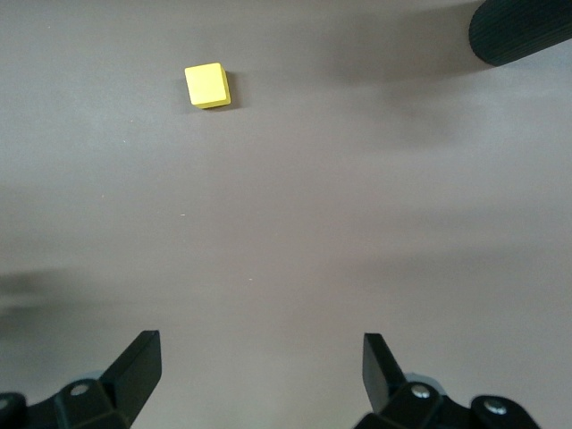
Which horizontal direction does the yellow block @ column 207, row 82 take toward the black cylinder @ column 509, row 30 in this image, right or left?

right

With fingers that open to 7.9 cm, is the yellow block @ column 207, row 82 narrow enough for the gripper to close around it?

yes

